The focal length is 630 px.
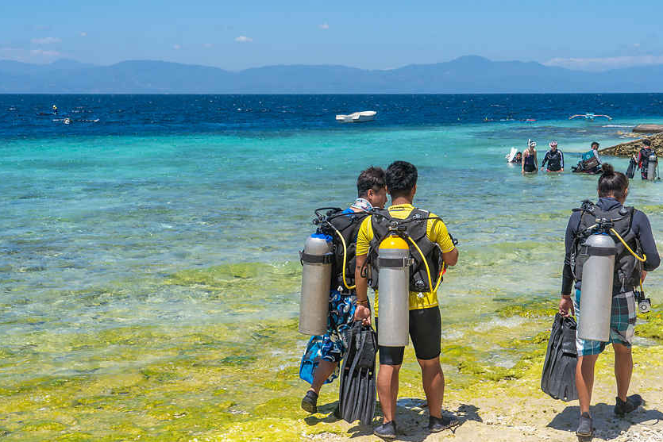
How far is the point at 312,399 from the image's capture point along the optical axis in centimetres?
515

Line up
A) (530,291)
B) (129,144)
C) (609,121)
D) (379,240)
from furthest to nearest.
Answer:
(609,121)
(129,144)
(530,291)
(379,240)

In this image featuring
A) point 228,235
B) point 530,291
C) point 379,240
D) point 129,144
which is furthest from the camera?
point 129,144

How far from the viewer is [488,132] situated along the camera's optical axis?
51092mm

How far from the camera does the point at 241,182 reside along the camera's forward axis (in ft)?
75.1

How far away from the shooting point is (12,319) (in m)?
8.44

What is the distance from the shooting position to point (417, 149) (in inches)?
1507

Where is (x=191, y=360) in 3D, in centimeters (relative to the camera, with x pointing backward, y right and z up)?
(-695, -152, -152)

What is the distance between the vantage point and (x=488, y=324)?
7.79 meters

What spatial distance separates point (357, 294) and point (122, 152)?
34870mm

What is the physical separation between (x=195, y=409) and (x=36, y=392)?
1.72 metres

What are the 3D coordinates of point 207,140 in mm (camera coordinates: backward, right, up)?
(-46461, -9037, 5915)

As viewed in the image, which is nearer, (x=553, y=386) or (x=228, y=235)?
(x=553, y=386)

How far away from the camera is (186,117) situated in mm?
77846

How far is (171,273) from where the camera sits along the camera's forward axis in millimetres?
10559

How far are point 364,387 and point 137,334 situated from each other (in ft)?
13.2

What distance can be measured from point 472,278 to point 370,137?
4029cm

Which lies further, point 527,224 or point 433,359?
point 527,224

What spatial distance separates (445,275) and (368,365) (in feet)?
18.2

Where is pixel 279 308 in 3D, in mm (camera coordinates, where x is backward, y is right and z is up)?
(-8758, -709, -1202)

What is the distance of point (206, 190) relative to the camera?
2081 centimetres

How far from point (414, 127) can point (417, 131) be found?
19.8 feet

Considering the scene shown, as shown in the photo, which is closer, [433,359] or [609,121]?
[433,359]
